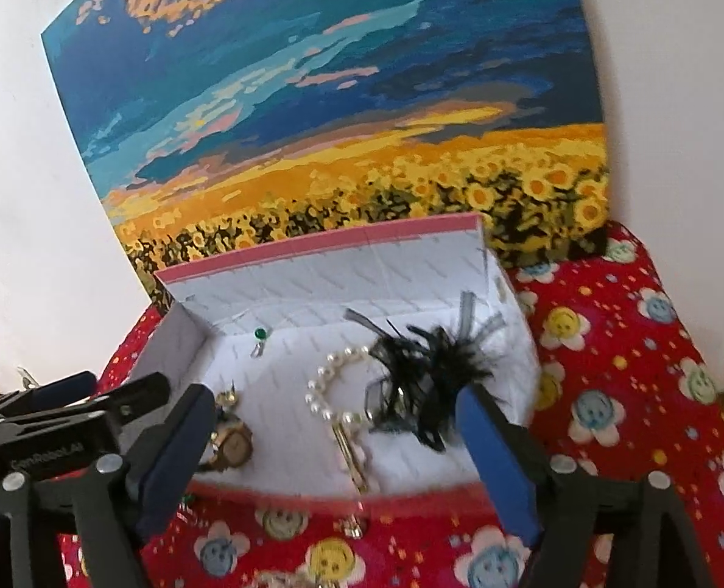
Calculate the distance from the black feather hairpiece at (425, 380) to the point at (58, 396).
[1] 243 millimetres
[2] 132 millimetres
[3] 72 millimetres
1
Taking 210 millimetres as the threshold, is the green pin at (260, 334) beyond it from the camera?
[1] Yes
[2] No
1
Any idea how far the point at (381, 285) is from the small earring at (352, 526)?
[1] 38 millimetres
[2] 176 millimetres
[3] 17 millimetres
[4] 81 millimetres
2
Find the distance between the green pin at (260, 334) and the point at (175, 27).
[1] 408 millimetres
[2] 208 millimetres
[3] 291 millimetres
3
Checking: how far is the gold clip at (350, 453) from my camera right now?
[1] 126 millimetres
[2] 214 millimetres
2
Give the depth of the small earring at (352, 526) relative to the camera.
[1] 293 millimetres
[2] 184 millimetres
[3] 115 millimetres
2
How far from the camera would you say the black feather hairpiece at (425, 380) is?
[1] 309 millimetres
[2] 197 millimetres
2
